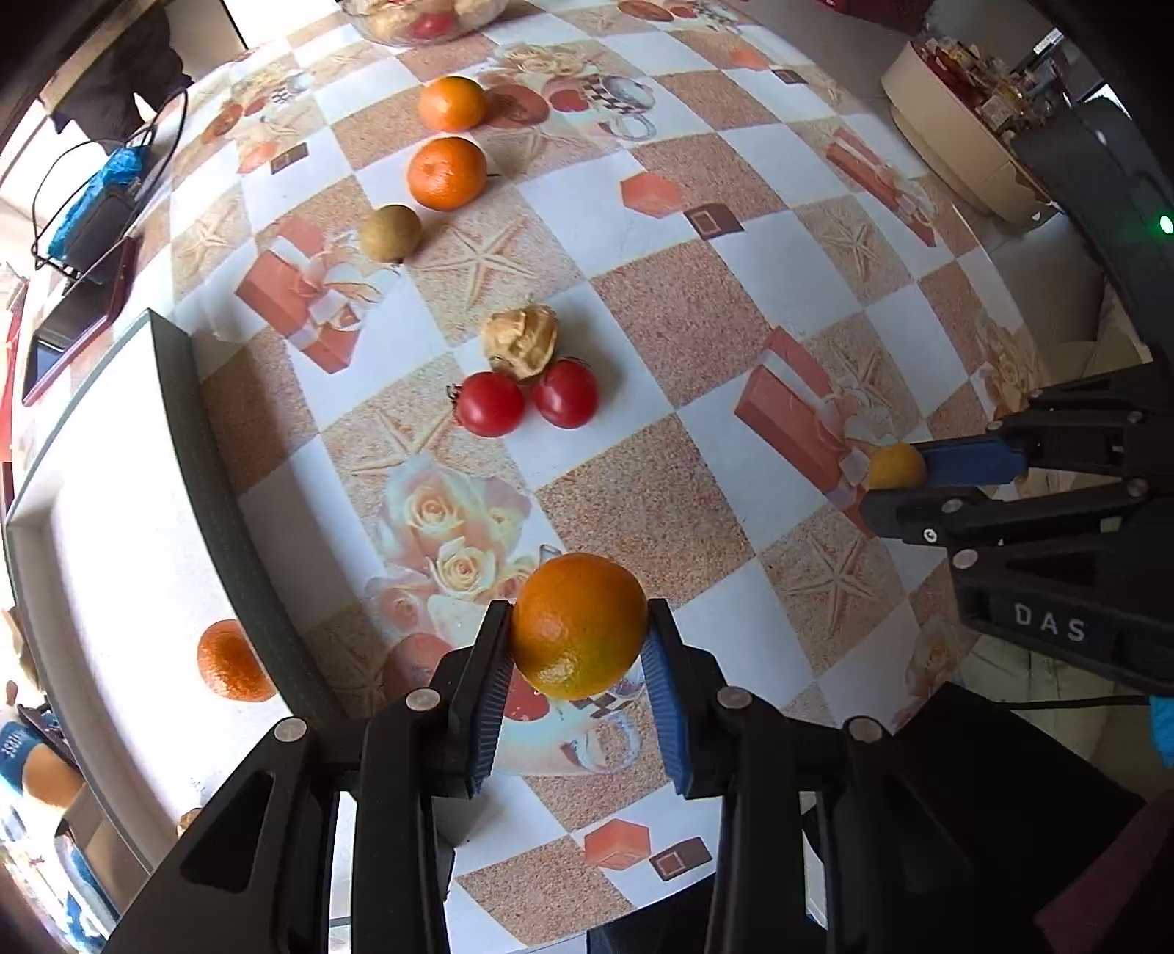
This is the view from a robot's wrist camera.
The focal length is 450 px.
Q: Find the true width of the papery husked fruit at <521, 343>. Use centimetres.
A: 2.7 centimetres
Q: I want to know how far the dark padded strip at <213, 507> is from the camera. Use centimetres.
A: 13.5 centimetres
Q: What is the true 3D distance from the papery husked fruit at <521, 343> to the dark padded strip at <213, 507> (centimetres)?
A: 13.6 centimetres
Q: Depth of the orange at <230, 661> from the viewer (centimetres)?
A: 11.9 centimetres
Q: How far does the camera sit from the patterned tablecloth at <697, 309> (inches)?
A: 6.9 inches
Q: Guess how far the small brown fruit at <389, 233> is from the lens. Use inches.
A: 5.8 inches
